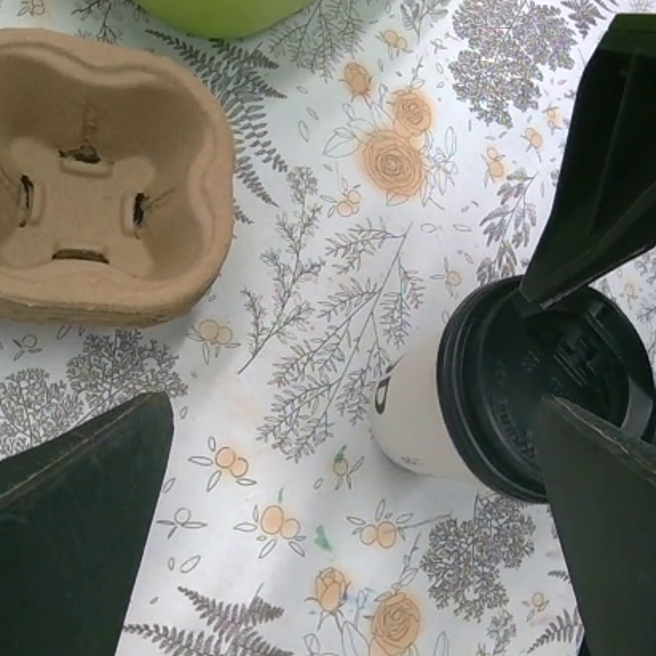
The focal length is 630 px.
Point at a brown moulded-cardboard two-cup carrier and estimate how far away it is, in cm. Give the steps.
Position in the image: (43, 168)
Edges: (22, 317), (57, 34)
Apparent size = sqrt((57 - 22)^2 + (317 - 34)^2) = 285 px
Real size ≈ 10.6 cm
Distance from the camera = focal length * real size / apparent size = 630 * 10.6 / 285 = 23.4 cm
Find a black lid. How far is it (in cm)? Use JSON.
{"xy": [580, 351], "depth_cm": 24.4}
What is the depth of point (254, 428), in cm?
30.0
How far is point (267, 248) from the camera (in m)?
0.325
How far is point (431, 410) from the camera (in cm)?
25.0
